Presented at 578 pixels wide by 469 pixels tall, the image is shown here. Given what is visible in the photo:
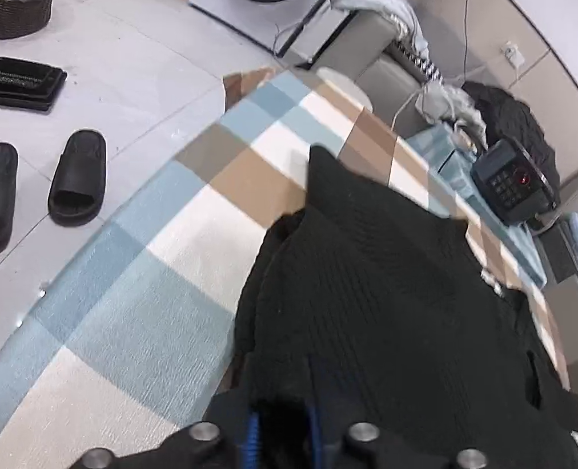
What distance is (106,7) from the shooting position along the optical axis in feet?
4.307

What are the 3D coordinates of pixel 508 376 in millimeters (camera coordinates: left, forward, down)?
(-248, 316, 152)

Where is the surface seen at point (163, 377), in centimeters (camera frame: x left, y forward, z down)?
(6.1, 15.3, 6.9)

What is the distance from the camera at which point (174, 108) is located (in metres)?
1.143

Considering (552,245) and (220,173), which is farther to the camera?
(552,245)

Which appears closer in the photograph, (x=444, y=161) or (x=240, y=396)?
(x=240, y=396)

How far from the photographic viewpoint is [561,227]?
8.292 ft

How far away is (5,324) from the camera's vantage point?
0.494 m

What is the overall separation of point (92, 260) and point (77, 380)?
65mm

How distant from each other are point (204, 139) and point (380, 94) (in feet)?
5.130

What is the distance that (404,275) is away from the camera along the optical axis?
0.299 meters

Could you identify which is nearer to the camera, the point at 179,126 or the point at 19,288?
the point at 19,288

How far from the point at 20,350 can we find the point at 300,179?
259 millimetres

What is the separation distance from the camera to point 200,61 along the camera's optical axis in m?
1.431

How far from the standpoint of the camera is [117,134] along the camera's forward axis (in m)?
0.931

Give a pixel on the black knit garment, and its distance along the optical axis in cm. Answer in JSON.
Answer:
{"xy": [385, 314], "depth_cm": 22.5}

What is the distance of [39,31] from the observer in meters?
0.977

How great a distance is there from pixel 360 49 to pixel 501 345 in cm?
154.0
